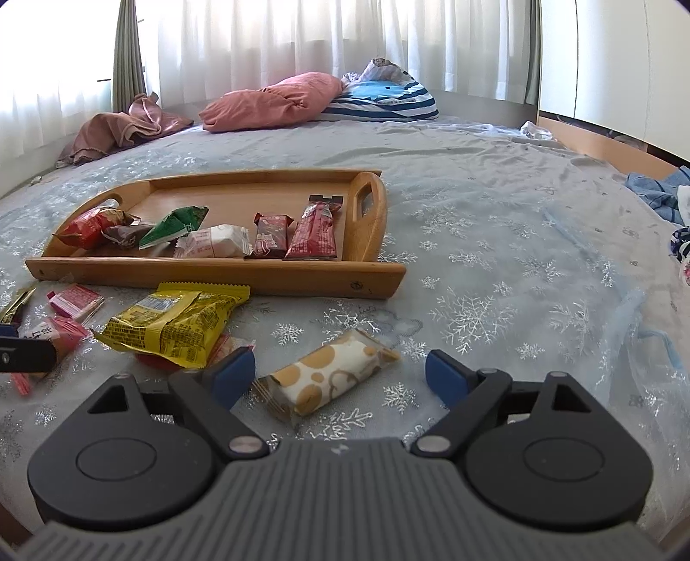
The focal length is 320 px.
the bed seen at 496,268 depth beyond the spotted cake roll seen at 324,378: 0.11 m
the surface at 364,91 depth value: 1.23 m
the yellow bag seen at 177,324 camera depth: 0.15 m
